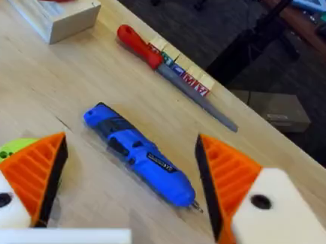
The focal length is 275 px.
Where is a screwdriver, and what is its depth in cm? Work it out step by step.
Location: (140, 155)
Opposite edges: (91, 108), (195, 207)
Apparent span = √((195 − 91)² + (207 − 108)²) = 144 px
Physical span ≈ 22.6 cm
Depth = focal length × physical span ÷ apparent span = 275 × 22.6 ÷ 144 = 43.2 cm
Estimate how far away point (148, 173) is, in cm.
39.7
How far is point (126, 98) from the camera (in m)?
0.49
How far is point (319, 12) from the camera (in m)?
1.21
